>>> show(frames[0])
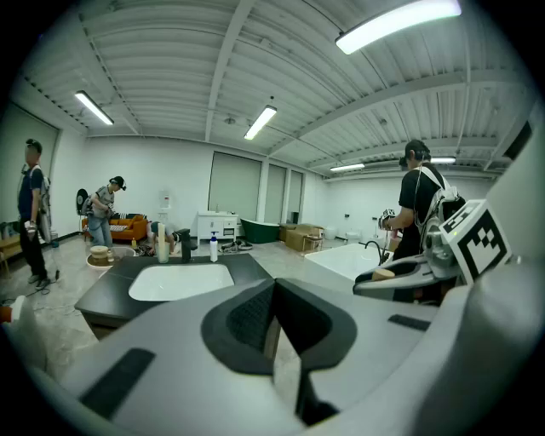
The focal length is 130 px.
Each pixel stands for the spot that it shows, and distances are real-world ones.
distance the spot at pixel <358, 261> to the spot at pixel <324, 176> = 4.07 m.
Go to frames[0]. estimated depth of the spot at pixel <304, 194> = 4.59 m.
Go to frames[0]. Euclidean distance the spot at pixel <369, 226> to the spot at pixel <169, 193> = 5.94 m.
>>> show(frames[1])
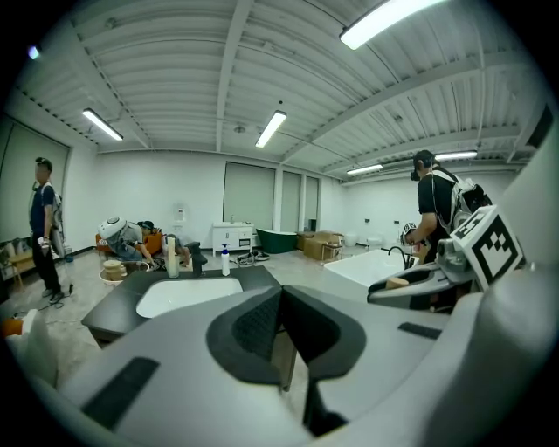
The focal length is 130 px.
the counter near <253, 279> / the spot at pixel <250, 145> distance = 3.25 m.
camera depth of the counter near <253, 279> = 0.62 m.
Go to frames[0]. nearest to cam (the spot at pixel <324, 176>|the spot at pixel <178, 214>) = The spot at pixel <178, 214>.
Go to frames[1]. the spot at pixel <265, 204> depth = 3.79 m.
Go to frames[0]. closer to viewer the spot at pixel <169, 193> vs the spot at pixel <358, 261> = The spot at pixel <358, 261>.
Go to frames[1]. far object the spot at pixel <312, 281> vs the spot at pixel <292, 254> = The spot at pixel <292, 254>.
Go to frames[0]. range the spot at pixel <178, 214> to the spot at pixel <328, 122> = 3.72 m.
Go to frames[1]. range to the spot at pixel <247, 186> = 3.52 m.
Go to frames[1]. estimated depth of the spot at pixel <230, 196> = 3.33 m.
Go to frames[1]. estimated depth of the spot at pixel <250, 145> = 2.94 m.
